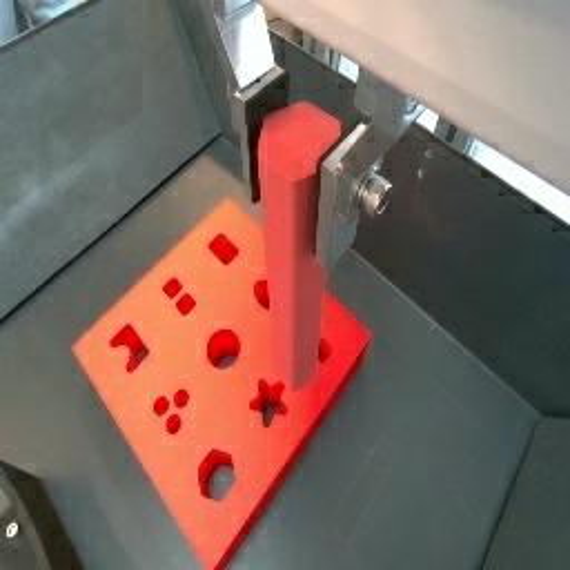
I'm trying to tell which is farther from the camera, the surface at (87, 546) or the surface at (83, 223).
The surface at (83, 223).
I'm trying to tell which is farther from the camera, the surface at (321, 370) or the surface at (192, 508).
The surface at (321, 370).
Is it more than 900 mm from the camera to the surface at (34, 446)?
Nope.
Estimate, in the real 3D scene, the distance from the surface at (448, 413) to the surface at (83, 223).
505 mm.
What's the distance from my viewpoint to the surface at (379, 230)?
431 mm.
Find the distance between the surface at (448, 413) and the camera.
388 mm.
